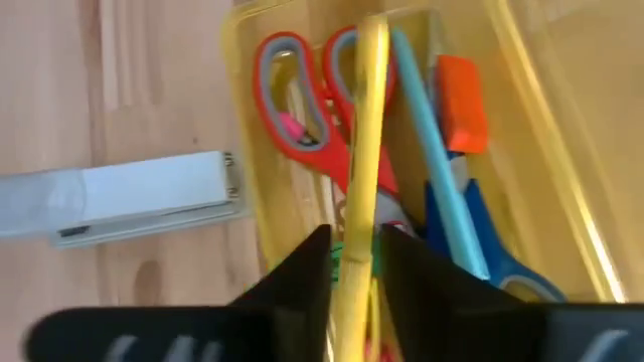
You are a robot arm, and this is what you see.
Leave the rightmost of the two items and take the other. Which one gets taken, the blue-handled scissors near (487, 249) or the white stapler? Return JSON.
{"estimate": "the white stapler"}
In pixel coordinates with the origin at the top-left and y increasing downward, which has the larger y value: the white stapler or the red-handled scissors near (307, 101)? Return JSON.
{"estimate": "the white stapler"}
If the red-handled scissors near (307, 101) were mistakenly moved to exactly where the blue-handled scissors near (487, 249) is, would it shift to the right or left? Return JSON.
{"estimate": "right"}
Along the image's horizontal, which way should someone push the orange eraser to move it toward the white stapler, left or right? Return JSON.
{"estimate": "left"}
